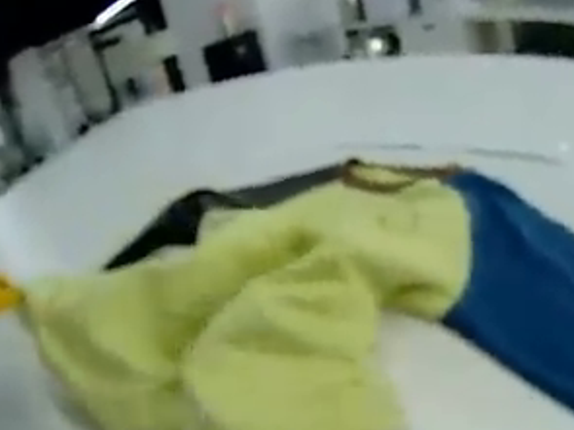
Question: Give the pixel coordinates of the collar.
Answer: column 386, row 176

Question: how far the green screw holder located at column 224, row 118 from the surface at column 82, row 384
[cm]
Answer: I'd need a view that shows the green screw holder, and this one doesn't.

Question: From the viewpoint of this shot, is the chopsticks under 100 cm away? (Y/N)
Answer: I can't see the chopsticks here.

